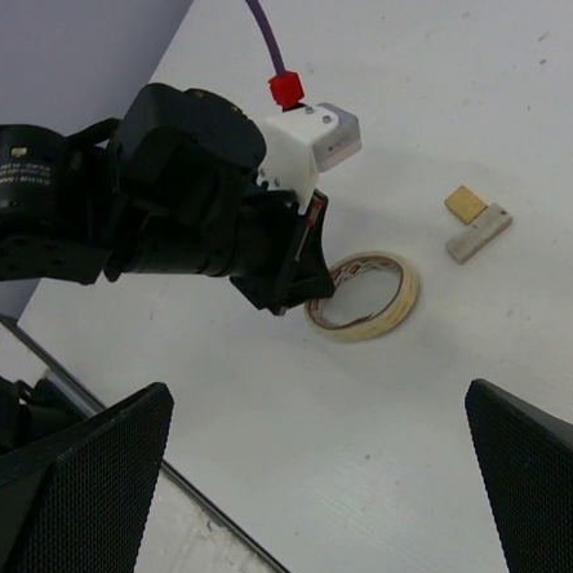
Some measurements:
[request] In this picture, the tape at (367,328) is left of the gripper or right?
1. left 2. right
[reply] 2
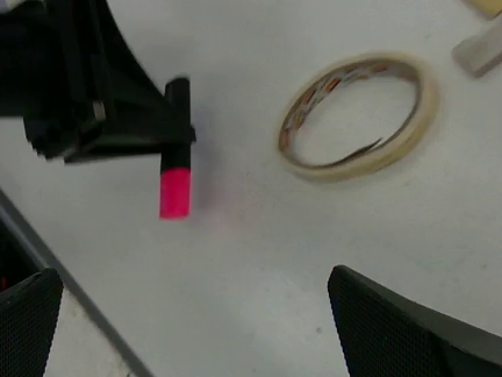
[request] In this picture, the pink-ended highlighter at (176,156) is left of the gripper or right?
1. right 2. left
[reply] 2
